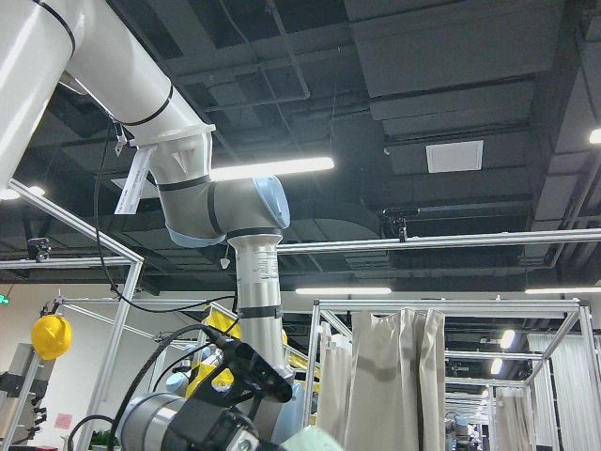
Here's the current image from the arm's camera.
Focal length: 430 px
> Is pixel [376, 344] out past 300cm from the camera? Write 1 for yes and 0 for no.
0
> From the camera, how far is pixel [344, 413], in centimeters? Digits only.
214.9
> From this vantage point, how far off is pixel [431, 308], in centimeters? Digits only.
196.3
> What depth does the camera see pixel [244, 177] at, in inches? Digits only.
35.2
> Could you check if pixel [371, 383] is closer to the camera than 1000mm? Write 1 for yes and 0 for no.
0
